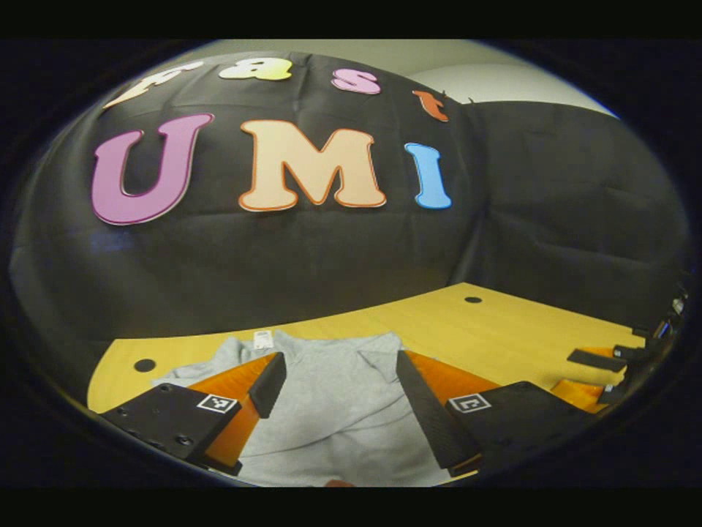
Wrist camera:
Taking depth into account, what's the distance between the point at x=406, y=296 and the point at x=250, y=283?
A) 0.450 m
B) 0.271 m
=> A
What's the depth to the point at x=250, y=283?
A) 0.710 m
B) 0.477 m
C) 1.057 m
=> B
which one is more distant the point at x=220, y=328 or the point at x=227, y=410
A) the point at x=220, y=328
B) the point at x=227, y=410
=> A
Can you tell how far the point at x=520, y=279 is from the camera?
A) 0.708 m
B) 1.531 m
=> A
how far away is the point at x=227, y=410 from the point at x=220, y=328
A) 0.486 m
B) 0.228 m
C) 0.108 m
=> A
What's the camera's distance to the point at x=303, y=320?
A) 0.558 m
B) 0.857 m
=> A
